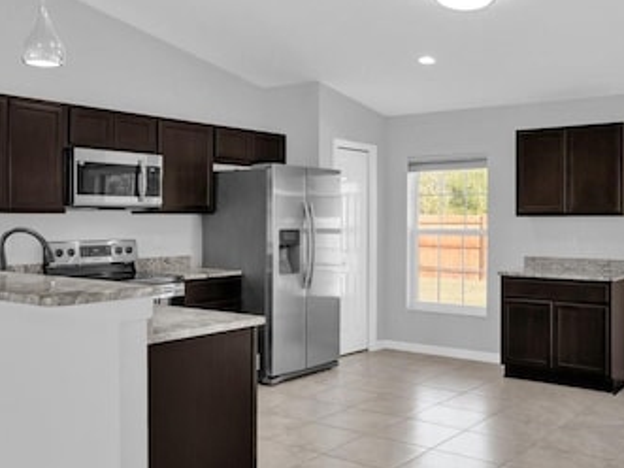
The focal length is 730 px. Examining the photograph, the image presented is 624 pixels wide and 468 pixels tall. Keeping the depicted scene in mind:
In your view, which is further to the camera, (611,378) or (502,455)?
(611,378)

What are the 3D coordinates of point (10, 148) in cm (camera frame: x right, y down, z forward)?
(-190, -54, 471)

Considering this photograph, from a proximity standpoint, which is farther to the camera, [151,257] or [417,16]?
[151,257]

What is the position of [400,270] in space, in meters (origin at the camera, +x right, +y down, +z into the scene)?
(0.88, 0.36, 7.20)

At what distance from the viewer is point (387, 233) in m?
7.28

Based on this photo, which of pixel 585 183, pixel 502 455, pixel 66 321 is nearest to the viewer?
pixel 66 321

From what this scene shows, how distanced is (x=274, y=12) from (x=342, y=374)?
2966 millimetres

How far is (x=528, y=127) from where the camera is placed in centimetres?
631

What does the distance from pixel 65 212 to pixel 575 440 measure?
3.60 metres

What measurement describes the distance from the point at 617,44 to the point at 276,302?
3.12 m

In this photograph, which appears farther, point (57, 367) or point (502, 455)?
point (502, 455)

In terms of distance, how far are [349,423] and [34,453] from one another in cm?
228

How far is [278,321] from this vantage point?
581 centimetres

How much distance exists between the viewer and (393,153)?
725 cm

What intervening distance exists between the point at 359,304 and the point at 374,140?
5.26 ft

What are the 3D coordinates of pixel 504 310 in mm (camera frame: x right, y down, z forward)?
(1607, 636, 6038)

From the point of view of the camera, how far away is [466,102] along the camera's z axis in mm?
6556

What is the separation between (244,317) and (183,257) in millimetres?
3128

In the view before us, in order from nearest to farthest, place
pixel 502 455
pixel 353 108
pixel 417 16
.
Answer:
pixel 502 455
pixel 417 16
pixel 353 108

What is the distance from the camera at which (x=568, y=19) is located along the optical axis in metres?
4.61

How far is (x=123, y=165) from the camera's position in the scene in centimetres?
530

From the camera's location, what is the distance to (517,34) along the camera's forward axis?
4.96 m

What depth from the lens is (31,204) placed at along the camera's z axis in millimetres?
4794
